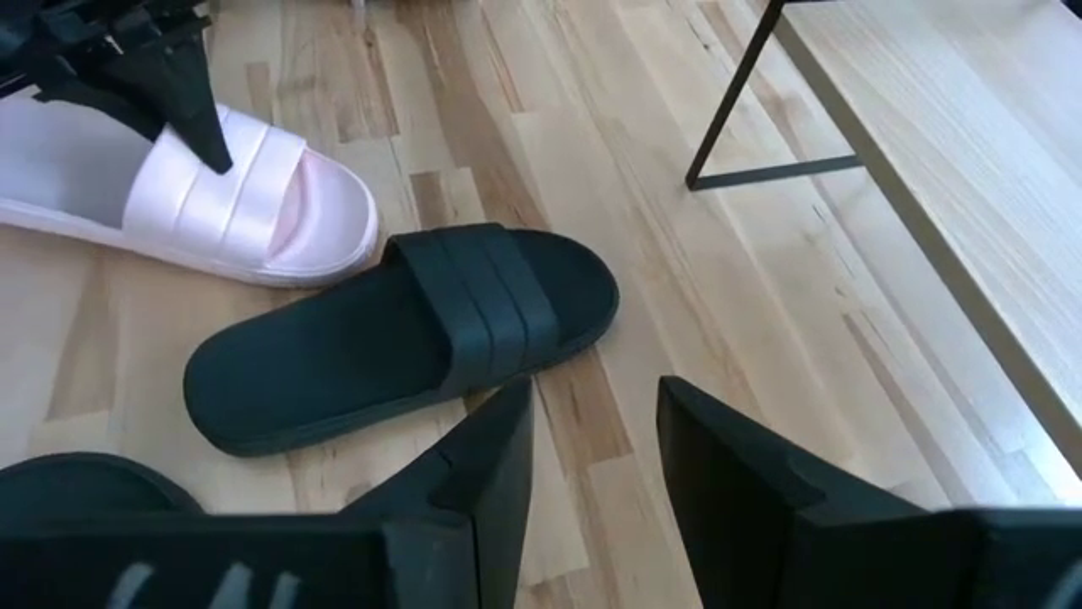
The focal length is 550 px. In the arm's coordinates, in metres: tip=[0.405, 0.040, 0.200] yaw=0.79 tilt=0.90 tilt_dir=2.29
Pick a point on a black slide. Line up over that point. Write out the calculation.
Black slide: at (486, 301)
Where the gripper would land: (535, 545)
Offset right in the image: about -0.033 m
Offset up in the image: about 0.110 m
Image right, in the arm's axes = (cos(yaw), sin(yaw)) = (cos(0.79), sin(0.79)) = (0.704, 0.710)
Image up, in the arm's axes = (-sin(yaw), cos(yaw)) = (-0.710, 0.704)
Move = offset right * image right + offset up * image up = -0.033 * (0.704, 0.710) + 0.110 * (-0.710, 0.704) = (-0.101, 0.054) m
Goal = tip + move = (0.405, 0.040) + (-0.101, 0.054) = (0.304, 0.094) m
Distance to move = sqrt((-0.101)^2 + 0.054^2) = 0.115 m
Lined up before the move (within 0.02 m)? 0.115 >= 0.02, so no
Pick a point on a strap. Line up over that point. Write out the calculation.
Strap: at (470, 269)
Where the gripper would land: (535, 545)
Offset right in the image: about -0.043 m
Offset up in the image: about 0.130 m
Image right, in the arm's axes = (cos(yaw), sin(yaw)) = (cos(0.79), sin(0.79)) = (0.704, 0.710)
Image up, in the arm's axes = (-sin(yaw), cos(yaw)) = (-0.710, 0.704)
Move = offset right * image right + offset up * image up = -0.043 * (0.704, 0.710) + 0.130 * (-0.710, 0.704) = (-0.123, 0.061) m
Goal = tip + move = (0.405, 0.040) + (-0.123, 0.061) = (0.282, 0.101) m
Distance to move = sqrt((-0.123)^2 + 0.061^2) = 0.137 m
Lined up before the move (within 0.02 m)? 0.137 >= 0.02, so no
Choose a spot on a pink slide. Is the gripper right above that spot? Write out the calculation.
Pink slide: at (267, 225)
Where the gripper would land: (535, 545)
Offset right in the image: about -0.159 m
Offset up in the image: about 0.156 m
Image right, in the arm's axes = (cos(yaw), sin(yaw)) = (cos(0.79), sin(0.79)) = (0.704, 0.710)
Image up, in the arm's axes = (-sin(yaw), cos(yaw)) = (-0.710, 0.704)
Move = offset right * image right + offset up * image up = -0.159 * (0.704, 0.710) + 0.156 * (-0.710, 0.704) = (-0.223, -0.003) m
Goal = tip + move = (0.405, 0.040) + (-0.223, -0.003) = (0.182, 0.037) m
Distance to move = sqrt((-0.223)^2 + (-0.003)^2) = 0.223 m
Lined up (within 0.02 m)? 0.223 >= 0.02, so no
